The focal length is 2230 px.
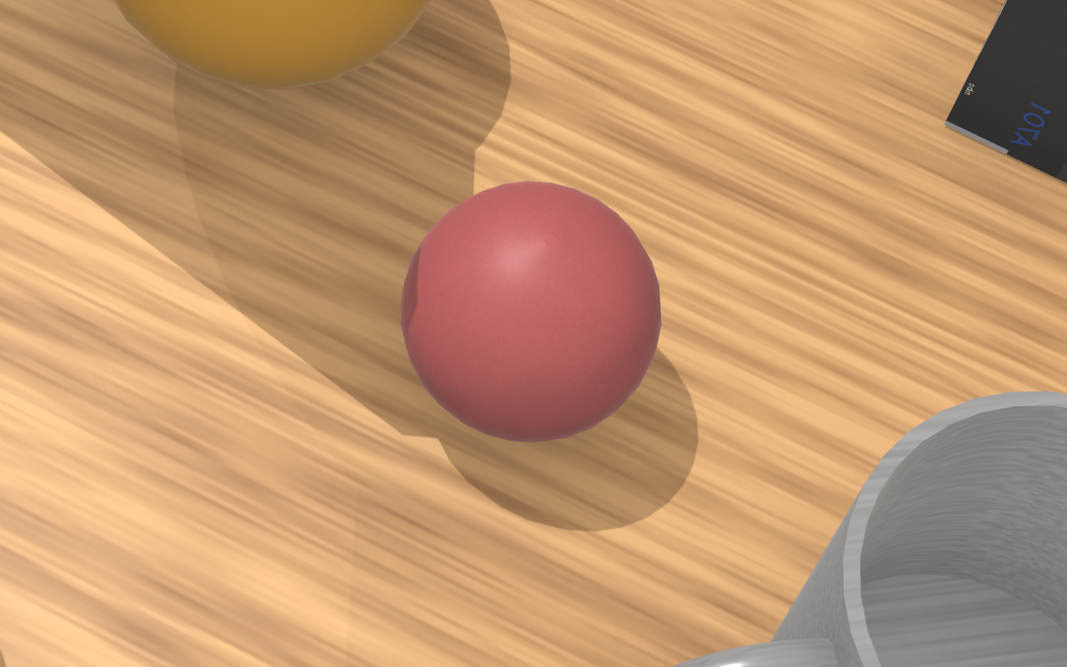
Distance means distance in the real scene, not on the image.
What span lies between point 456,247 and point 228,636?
0.089 meters

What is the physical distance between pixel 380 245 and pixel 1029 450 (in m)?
0.152

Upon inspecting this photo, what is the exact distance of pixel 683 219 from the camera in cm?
50.8

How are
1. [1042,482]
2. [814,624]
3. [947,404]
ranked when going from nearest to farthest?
[814,624] < [1042,482] < [947,404]

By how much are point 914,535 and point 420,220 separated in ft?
0.431

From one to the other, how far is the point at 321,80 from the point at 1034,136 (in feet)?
0.549

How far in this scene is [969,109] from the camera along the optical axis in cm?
52.5

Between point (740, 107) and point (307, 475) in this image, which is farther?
point (740, 107)

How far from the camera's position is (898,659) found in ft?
1.490

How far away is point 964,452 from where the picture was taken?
415 millimetres

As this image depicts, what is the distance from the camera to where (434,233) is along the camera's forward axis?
17.63 inches

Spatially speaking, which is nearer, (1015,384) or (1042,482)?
(1042,482)

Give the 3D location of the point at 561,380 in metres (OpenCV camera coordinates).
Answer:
(0.005, 0.009, 0.435)

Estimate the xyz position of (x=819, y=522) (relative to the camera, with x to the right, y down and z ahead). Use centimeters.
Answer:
(6.1, 4.0, 47.3)

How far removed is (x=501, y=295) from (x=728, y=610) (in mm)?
84

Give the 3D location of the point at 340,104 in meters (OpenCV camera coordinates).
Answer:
(-0.044, -0.052, 0.511)

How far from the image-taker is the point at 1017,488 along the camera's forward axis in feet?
1.416

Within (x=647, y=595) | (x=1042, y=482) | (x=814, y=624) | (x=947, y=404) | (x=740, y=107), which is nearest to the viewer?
(x=814, y=624)

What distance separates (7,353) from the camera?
0.465 m

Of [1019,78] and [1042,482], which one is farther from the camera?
[1019,78]

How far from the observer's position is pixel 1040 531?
1.453ft

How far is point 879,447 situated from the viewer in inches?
19.07
